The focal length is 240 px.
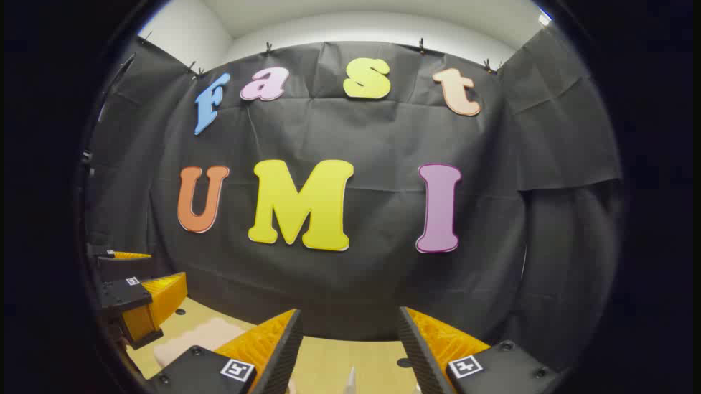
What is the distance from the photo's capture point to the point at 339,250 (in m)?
0.760

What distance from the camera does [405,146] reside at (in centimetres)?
81.5

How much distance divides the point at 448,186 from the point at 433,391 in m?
0.784

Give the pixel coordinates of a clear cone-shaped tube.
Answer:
(349, 392)

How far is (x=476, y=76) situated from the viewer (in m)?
0.892

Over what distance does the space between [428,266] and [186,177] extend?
1119 mm

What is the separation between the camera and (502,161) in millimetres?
836

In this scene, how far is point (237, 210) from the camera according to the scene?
84.8 cm

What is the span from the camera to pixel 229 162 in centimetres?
90.5

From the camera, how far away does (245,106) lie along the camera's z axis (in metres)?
0.940

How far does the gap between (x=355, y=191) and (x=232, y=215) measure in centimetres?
49.7

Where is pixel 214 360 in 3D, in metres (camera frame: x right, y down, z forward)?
(-0.053, 0.070, 0.058)

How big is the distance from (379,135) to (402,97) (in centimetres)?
23.7

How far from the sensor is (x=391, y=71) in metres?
0.873

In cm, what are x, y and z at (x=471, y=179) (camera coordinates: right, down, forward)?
(44.2, -8.5, 78.5)
